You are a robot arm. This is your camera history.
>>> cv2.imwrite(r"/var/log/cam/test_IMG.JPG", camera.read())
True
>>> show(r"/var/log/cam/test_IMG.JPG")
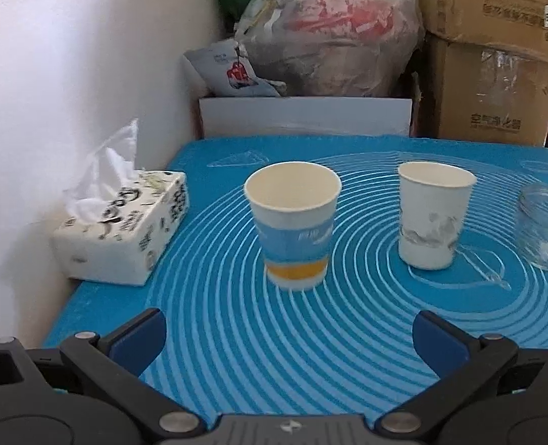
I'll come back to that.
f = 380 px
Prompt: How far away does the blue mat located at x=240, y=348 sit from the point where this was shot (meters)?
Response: The camera is 0.251 meters from the blue mat located at x=240, y=348.

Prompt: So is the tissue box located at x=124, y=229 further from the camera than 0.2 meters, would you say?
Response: Yes.

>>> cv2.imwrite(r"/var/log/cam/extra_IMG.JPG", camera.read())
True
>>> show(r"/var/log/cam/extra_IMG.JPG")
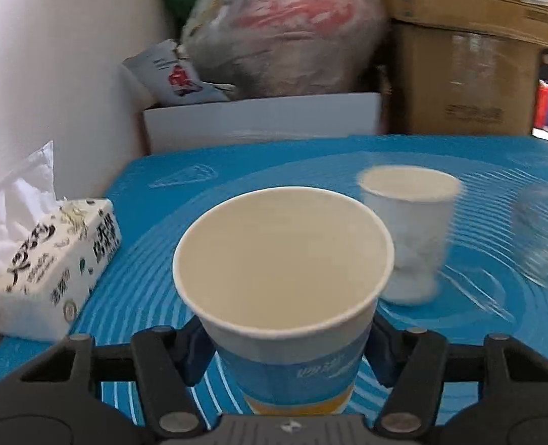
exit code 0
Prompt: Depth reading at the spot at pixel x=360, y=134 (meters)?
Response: Around 0.532 meters.

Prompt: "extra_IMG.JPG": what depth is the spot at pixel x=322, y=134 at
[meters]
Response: Close to 0.534 meters.

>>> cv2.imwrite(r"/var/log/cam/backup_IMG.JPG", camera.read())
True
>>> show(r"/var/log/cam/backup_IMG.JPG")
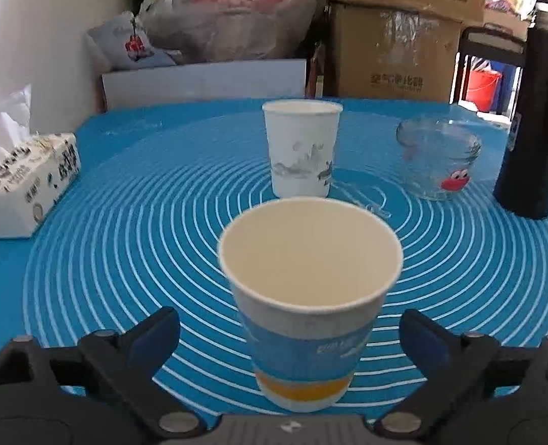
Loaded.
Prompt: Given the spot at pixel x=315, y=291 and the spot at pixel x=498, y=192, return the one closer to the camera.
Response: It looks like the spot at pixel x=315, y=291 is nearer.

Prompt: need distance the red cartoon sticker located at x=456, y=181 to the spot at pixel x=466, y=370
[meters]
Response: I get 0.273 meters.

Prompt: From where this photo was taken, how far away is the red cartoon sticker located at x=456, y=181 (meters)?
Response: I'd estimate 0.309 meters.

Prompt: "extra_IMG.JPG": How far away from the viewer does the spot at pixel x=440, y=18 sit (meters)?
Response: Maybe 0.424 meters.

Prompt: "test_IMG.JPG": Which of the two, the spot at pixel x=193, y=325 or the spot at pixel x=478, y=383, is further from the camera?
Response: Farther: the spot at pixel x=193, y=325

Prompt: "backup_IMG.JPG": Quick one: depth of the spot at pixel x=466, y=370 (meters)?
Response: 0.073 meters.

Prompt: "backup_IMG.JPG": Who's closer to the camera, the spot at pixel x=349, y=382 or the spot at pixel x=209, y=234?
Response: Looks like the spot at pixel x=349, y=382.

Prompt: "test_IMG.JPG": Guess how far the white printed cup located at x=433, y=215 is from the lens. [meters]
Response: Close to 0.277 meters.

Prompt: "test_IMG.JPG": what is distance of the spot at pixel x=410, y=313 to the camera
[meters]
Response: I'd say 0.267 meters.

